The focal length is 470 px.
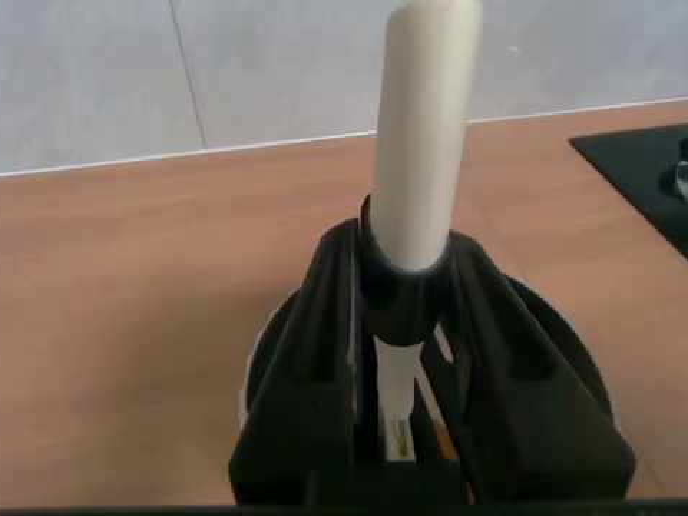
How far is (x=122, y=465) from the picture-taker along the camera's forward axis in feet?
1.128

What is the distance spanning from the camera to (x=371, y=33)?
1.927 feet

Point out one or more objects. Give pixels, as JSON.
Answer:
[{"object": "cream-handled utensil", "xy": [422, 129]}]

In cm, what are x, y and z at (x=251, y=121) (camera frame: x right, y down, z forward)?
(-12.5, -18.6, 64.5)

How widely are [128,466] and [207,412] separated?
6.4cm

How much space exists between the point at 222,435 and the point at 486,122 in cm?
60.2

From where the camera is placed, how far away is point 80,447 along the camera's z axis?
0.351 metres

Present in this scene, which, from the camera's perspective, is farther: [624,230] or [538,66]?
[538,66]

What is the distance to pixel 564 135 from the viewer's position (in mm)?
715

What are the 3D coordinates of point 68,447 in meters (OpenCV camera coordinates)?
(-0.204, 0.141, 0.351)

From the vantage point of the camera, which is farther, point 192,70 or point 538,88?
point 538,88

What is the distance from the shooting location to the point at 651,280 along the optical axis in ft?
1.647

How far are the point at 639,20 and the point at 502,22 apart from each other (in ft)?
0.802

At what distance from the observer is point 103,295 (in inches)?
17.77

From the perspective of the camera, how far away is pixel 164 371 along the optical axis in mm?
398

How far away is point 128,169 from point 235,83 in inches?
6.76

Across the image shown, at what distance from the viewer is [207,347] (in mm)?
416

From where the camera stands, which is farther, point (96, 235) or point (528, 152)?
point (528, 152)
